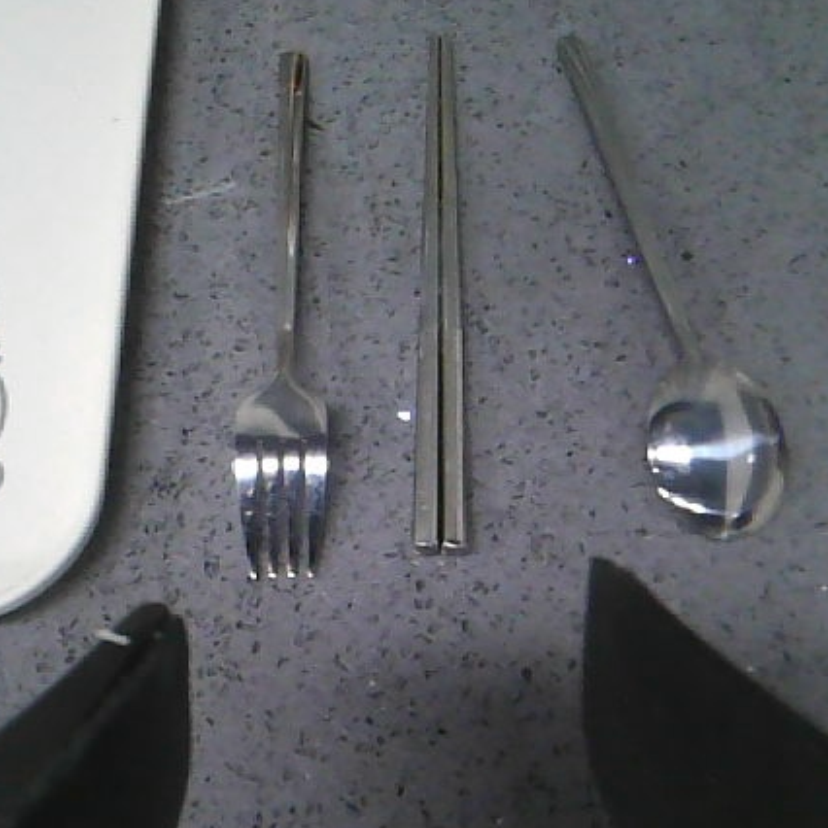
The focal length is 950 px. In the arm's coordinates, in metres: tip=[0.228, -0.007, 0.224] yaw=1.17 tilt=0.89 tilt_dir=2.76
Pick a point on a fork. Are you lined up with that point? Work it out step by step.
Fork: pixel (282, 418)
Going straight down, the gripper lands at: (407, 807)
Offset right in the picture ~ -0.030 m
Offset up in the picture ~ 0.095 m
Picture right, in the arm's axes = (cos(yaw), sin(yaw)) = (cos(1.17), sin(1.17)) = (0.390, 0.921)
Picture up, in the arm's axes = (-sin(yaw), cos(yaw)) = (-0.921, 0.390)
Move = offset right * picture right + offset up * picture up = -0.030 * (0.390, 0.921) + 0.095 * (-0.921, 0.390) = (-0.099, 0.009) m
Target = tip + move = (0.228, -0.007) + (-0.099, 0.009) = (0.129, 0.002) m
Length of the move = sqrt((-0.099)**2 + 0.009**2) = 0.099 m
Lined up (within 0.02 m)? 0.099 >= 0.02, so no
